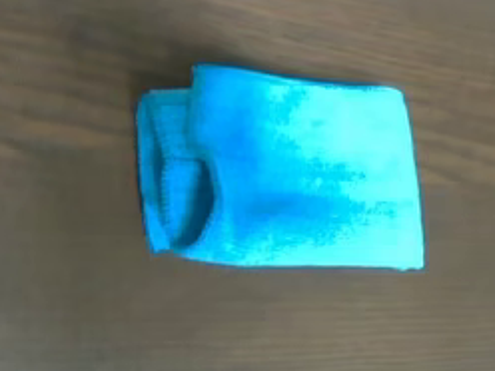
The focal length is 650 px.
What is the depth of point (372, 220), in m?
0.36
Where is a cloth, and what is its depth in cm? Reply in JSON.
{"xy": [284, 168], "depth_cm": 34.6}
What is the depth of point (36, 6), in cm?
34.5
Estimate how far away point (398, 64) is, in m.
0.45
